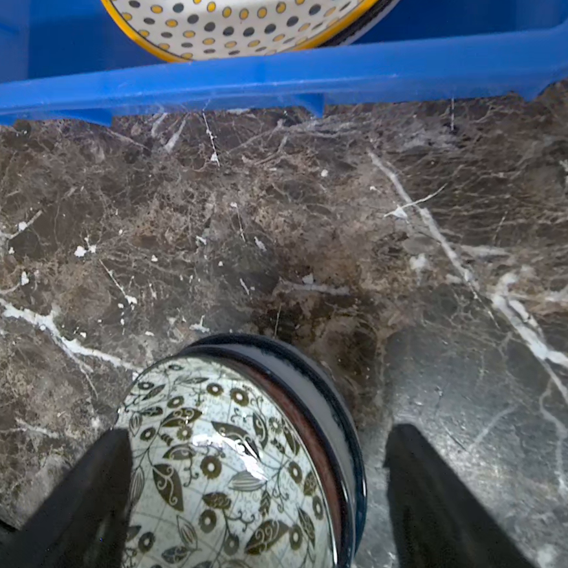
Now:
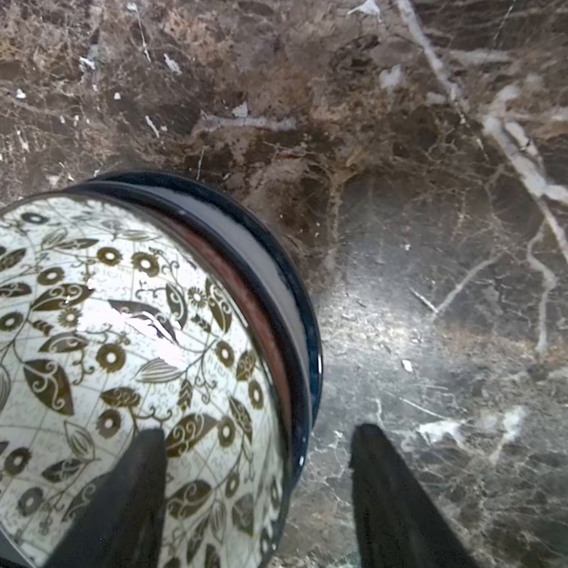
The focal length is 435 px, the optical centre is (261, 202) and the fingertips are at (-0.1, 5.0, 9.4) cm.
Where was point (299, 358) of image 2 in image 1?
[345, 483]
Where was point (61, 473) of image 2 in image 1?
[174, 556]
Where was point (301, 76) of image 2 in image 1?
[352, 257]
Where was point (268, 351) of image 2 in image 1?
[323, 475]
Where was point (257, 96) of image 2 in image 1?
[320, 269]
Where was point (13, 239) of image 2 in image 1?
[160, 379]
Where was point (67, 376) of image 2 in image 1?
[180, 479]
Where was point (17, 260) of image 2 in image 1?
[158, 391]
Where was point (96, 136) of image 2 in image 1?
[204, 291]
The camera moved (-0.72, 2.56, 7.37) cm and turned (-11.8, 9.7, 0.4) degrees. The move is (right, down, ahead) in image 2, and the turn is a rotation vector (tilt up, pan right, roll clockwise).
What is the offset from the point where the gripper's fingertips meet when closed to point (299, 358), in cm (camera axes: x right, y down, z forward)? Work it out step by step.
In image 1: (345, 483)
Lens distortion: small
Without the rotation = (345, 483) rotated by (11.8, -9.7, -0.4) degrees = (267, 366)
Shift in x = 267 - 299 = -32 px
Pixels from centre = 267 - 261 = 6 px
Depth = (focal length · move right - pixels from centre · move ahead) / shift = (435 · (-0.72) - 6 · 7.37) / (-32) = (-313.2 - 44.22) / (-32) = -357.42 / (-32) = 11.2 cm
Right of the camera ≈ 1.0 cm
Down from the camera ≈ 3.8 cm
From the fingertips = (right, down, depth) - fingertips = (1.0, 3.8, 11.2) - (-0.1, 5.0, 9.4) = (1.1, -1.2, 1.8) cm
Would the fingertips close on that exact spot? no
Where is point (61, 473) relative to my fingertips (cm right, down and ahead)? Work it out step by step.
In image 1: (174, 556)
Lens distortion: small
Without the rotation = (174, 556) rotated by (11.8, -9.7, -0.4) degrees = (113, 439)
Shift in x = 113 - 61 = 52 px
Pixels from centre = 113 - 261 = -148 px
Depth = (focal length · move right - pixels from centre · move ahead) / shift = (435 · (-0.72) - (-148) · 7.37) / 52 = (-313.2 - (-1090.76)) / 52 = 777.56 / 52 = 15.0 cm
Right of the camera ≈ -6.9 cm
Down from the camera ≈ 8.8 cm
From the fingertips = (right, down, depth) - fingertips = (-6.9, 8.8, 15.0) - (-0.1, 5.0, 9.4) = (-6.8, 3.8, 5.6) cm
Would the fingertips close on that exact spot? no
